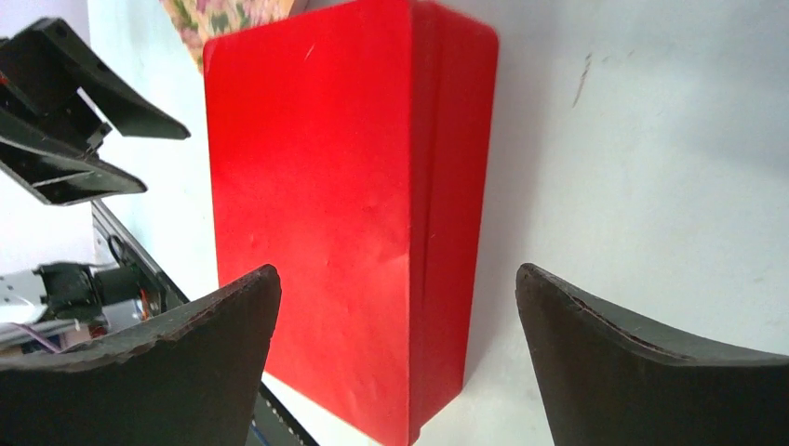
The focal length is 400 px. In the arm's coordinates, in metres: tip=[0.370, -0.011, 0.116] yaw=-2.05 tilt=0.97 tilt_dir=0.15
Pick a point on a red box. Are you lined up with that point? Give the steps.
Red box: at (349, 87)
Going straight down, the gripper lands at: (523, 230)
Offset right in the picture: about -0.063 m
Offset up in the picture: about 0.079 m
Picture right, in the arm's axes = (cos(yaw), sin(yaw)) = (cos(-2.05), sin(-2.05)) = (-0.461, -0.887)
Picture up, in the arm's axes = (-sin(yaw), cos(yaw)) = (0.887, -0.461)
Move = offset right * picture right + offset up * picture up = -0.063 * (-0.461, -0.887) + 0.079 * (0.887, -0.461) = (0.099, 0.019) m
New position = tip + move = (0.370, -0.011) + (0.099, 0.019) = (0.469, 0.008) m
Length of the move = sqrt(0.099^2 + 0.019^2) = 0.101 m
Lined up (within 0.02 m)? 0.101 >= 0.02, so no
